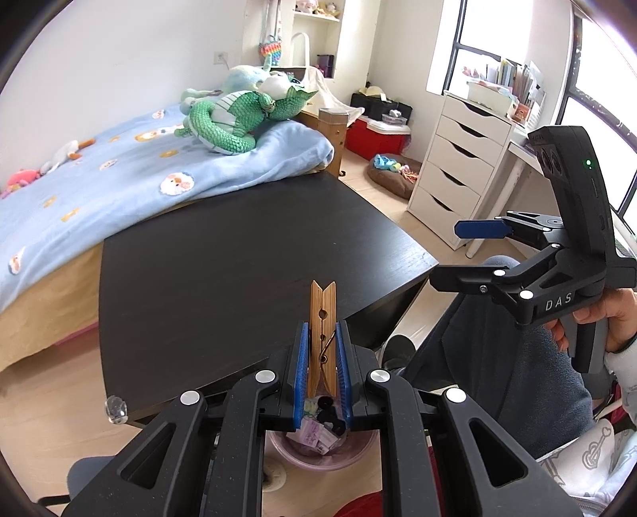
**Question:** depth of the surface at (x=394, y=201)
[A] 132.7 centimeters [B] 209.6 centimeters
**Answer:** A

**Question:** Quick one: the surface at (x=292, y=170) or the surface at (x=424, y=227), which is farther out from the camera?
[A] the surface at (x=424, y=227) [B] the surface at (x=292, y=170)
**Answer:** A

**Question:** Given 14 centimeters, is the surface at (x=243, y=395) nearer the camera than that?
[A] Yes [B] No
**Answer:** A

**Question:** camera to the surface at (x=128, y=189) distance pls
[A] 71.9 centimeters [B] 43.5 centimeters
**Answer:** B

**Question:** How far would I have to move to get from the surface at (x=424, y=227) to the surface at (x=501, y=273) in a straight line?
[A] 119.7 centimeters [B] 58.9 centimeters
**Answer:** A

**Question:** From this vantage point, how far off is the surface at (x=374, y=461)?
[A] 48.0 centimeters [B] 154.9 centimeters [C] 104.8 centimeters [D] 70.9 centimeters
**Answer:** A

**Question:** is the camera less than 20 centimeters away from the surface at (x=501, y=273)
[A] Yes [B] No
**Answer:** A

